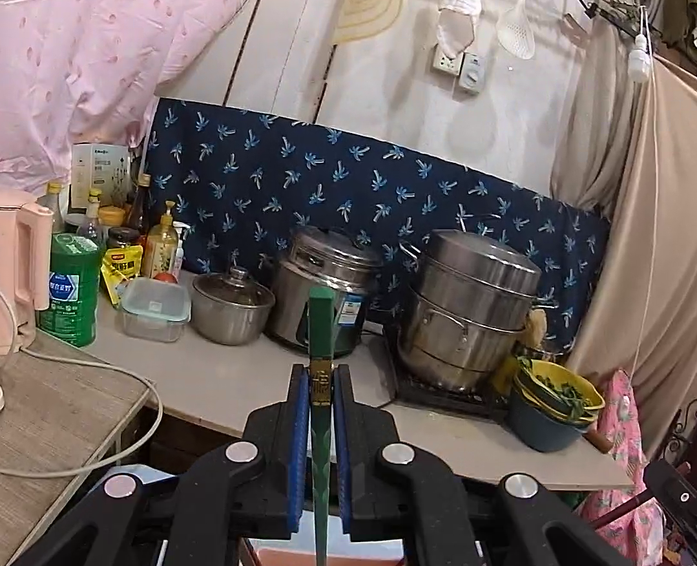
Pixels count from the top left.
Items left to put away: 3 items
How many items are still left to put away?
There are 3 items left to put away.
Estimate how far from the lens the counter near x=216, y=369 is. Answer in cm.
73.0
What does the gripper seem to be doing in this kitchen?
It seems to be holding a thin green object upright in front of the kitchen counter.
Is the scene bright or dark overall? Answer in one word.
Bright
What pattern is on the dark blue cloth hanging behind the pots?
Small light blue palm trees
